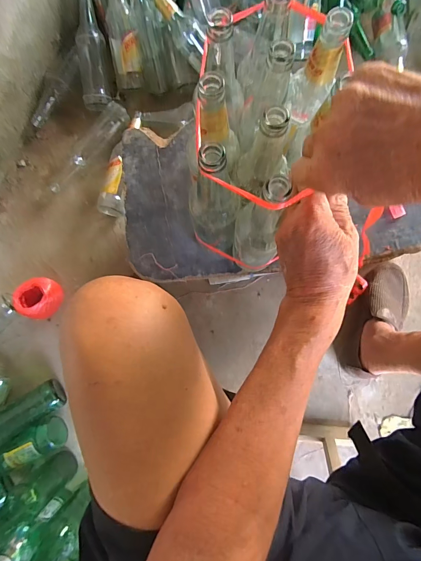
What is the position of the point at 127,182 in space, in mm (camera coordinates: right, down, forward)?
(-153, -180, 586)

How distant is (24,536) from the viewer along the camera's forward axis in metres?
0.624

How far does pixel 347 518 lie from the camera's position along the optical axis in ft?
1.057

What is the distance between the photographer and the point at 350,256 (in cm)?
30.9

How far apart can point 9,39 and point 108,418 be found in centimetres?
88.8

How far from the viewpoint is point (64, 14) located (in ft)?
2.735

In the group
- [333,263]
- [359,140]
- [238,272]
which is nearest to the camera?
[359,140]

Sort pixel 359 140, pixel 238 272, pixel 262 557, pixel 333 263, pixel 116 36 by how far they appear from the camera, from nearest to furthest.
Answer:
1. pixel 359 140
2. pixel 262 557
3. pixel 333 263
4. pixel 238 272
5. pixel 116 36

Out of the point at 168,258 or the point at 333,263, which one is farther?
the point at 168,258

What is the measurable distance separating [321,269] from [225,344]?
497mm

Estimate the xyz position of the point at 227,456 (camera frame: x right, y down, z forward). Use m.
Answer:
(0.013, 0.138, 0.251)

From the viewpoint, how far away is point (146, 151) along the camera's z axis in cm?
59.5

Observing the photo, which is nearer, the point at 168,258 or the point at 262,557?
the point at 262,557

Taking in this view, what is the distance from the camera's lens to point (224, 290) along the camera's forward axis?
79.4 centimetres

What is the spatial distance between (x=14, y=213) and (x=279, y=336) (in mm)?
825

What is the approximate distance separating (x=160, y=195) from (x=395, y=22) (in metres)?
0.810

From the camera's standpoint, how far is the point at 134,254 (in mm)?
565

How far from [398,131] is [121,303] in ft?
0.716

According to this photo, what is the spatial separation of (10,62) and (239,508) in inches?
38.48

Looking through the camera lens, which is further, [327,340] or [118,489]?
[327,340]

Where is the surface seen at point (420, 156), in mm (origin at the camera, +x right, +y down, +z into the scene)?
(121, -72, 184)

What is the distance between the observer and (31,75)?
817 mm

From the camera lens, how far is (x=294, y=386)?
0.275 metres
